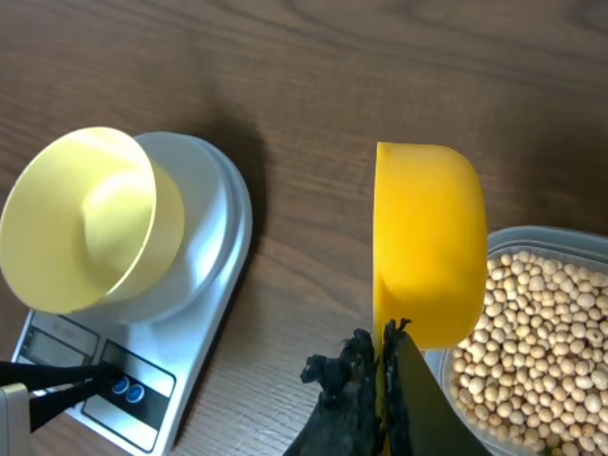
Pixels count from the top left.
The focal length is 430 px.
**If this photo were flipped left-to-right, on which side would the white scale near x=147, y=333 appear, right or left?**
Right.

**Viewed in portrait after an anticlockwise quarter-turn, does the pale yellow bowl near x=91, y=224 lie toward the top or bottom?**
Bottom.

